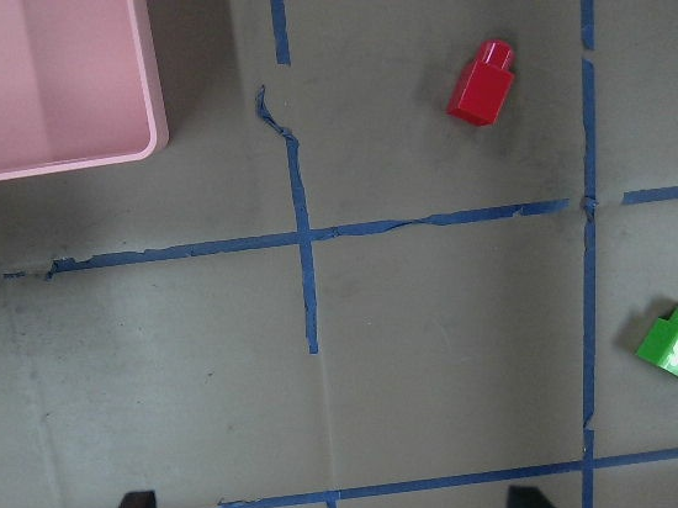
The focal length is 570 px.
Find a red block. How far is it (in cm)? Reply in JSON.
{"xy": [481, 84], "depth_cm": 42.3}
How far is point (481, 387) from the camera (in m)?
0.507
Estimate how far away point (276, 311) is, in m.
0.487
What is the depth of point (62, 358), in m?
0.491
